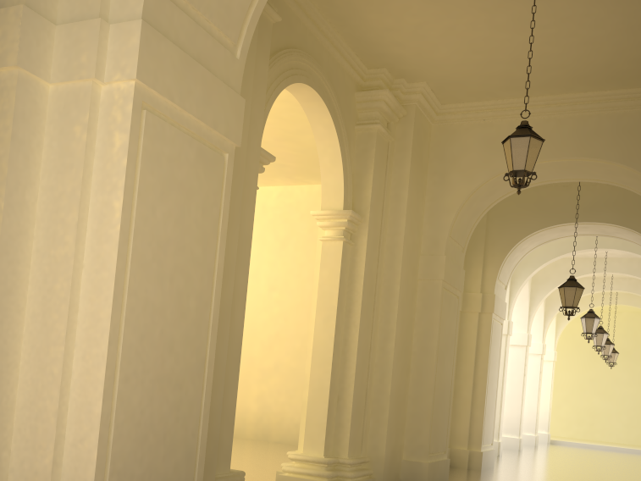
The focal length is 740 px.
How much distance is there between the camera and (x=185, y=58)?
5898 millimetres

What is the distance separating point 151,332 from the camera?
18.0 feet

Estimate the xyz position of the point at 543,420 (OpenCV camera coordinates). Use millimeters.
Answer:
(9622, 7735, 31679)

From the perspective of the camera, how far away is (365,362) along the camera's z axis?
11763mm

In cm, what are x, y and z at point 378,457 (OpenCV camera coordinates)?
(94, 350, 1170)

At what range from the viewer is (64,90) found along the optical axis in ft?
18.1

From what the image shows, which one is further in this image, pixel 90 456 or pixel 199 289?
pixel 199 289

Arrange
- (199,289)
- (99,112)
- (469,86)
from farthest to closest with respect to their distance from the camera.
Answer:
(469,86)
(199,289)
(99,112)

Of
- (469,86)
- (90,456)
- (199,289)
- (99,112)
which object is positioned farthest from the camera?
(469,86)

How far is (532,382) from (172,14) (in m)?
25.6

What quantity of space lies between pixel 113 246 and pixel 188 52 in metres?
1.74

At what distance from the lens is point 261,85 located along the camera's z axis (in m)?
8.65

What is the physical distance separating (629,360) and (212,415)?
3318 centimetres

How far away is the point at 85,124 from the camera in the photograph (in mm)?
5372

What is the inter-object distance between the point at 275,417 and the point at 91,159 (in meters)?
14.1

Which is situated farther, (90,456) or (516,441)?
(516,441)

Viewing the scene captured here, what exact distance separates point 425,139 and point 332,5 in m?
3.60

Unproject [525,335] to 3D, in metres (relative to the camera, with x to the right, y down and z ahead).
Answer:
(6.95, 3.24, 25.32)

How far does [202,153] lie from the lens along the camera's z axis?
6.16 metres

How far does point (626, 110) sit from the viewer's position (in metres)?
12.4

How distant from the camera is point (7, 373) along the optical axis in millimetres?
5080

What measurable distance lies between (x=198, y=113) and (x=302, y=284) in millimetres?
13185

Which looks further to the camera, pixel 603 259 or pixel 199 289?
pixel 603 259
